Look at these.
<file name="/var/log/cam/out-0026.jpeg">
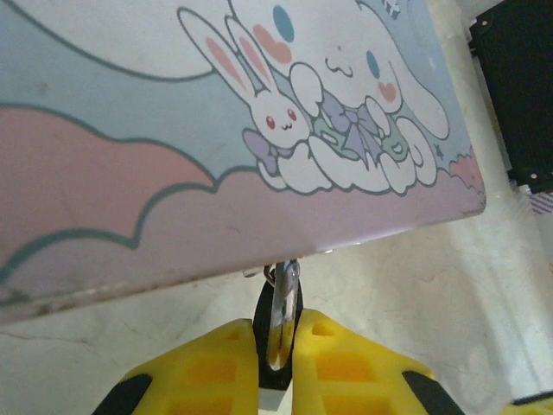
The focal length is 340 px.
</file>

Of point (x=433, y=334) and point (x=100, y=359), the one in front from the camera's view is point (x=100, y=359).
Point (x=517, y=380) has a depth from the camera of 0.322m.
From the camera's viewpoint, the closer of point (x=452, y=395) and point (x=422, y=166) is point (x=422, y=166).
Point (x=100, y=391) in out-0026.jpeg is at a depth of 0.095m.
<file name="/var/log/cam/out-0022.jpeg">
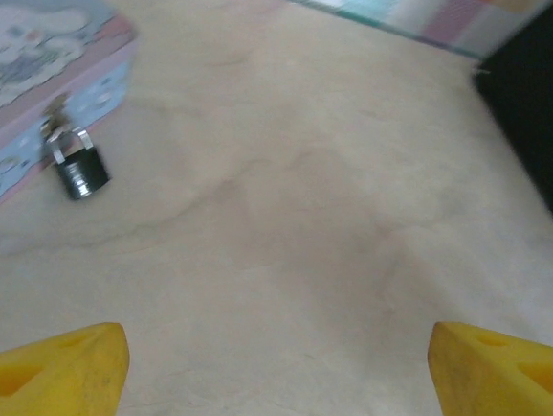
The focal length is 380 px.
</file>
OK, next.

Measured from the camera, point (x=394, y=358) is 0.326m away.
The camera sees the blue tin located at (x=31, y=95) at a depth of 0.212m.
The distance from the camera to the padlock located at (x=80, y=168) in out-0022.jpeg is 0.256m.
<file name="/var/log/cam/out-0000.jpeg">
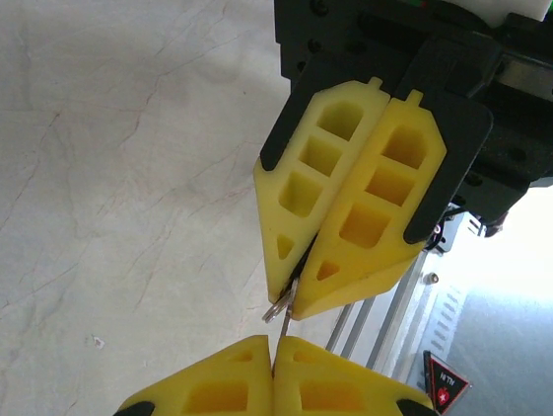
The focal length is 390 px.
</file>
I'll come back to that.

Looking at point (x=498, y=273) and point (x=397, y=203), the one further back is point (x=498, y=273).
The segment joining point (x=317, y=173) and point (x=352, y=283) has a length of 0.030m.
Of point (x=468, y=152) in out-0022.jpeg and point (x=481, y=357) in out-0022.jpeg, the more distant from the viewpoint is point (x=468, y=152) in out-0022.jpeg.
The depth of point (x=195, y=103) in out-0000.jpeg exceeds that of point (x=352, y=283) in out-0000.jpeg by 0.221m.
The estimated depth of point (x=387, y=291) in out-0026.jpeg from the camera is 0.207m.
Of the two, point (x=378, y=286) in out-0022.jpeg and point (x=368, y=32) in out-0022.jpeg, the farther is point (x=368, y=32) in out-0022.jpeg.
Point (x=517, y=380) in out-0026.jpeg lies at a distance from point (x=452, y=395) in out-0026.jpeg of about 0.149m.
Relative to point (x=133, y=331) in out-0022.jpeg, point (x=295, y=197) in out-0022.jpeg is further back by 0.111m.
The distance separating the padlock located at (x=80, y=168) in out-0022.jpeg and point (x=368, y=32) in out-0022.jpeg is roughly 0.479m.
